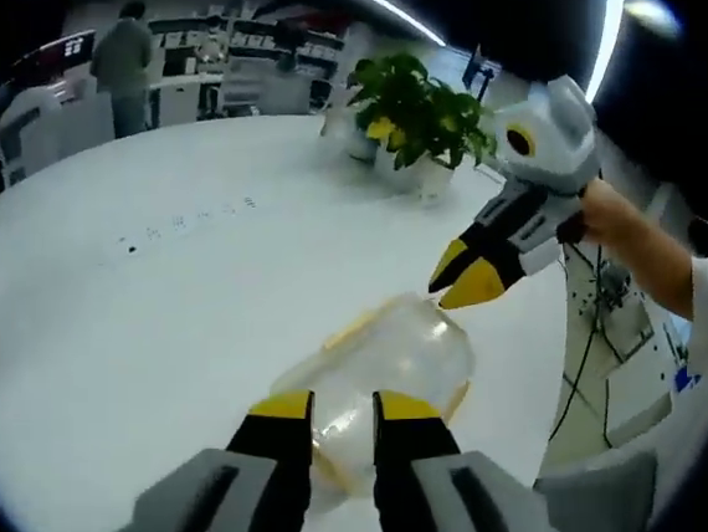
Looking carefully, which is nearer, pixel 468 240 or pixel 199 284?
pixel 468 240

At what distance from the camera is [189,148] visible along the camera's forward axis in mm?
518

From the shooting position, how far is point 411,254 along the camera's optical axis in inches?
17.07

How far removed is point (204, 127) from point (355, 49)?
5.89 m

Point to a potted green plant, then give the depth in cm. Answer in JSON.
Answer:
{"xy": [417, 111], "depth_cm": 44.9}

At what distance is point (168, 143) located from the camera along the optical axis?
0.52 m

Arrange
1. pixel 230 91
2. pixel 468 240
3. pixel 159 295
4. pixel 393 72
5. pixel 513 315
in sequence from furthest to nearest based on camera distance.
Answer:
pixel 230 91
pixel 393 72
pixel 513 315
pixel 159 295
pixel 468 240

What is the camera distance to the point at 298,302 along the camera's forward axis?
29.5 centimetres

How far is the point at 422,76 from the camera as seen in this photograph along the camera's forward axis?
47.8 centimetres

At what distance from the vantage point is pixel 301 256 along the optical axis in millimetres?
352

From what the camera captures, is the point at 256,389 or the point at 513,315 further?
the point at 513,315

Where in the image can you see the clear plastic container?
[386, 359]

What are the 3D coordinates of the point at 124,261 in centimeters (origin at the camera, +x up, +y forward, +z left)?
(0.7, 24.5, 29.9)

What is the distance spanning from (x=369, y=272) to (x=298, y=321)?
0.434 ft

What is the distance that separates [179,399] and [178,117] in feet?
9.14

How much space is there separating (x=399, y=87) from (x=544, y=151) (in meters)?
0.42

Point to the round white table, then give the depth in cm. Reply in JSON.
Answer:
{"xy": [138, 334], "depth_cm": 19.5}

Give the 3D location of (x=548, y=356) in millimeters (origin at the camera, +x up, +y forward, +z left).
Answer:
(-158, 352, -349)

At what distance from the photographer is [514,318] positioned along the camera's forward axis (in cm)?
39.6

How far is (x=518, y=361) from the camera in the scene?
0.32 meters
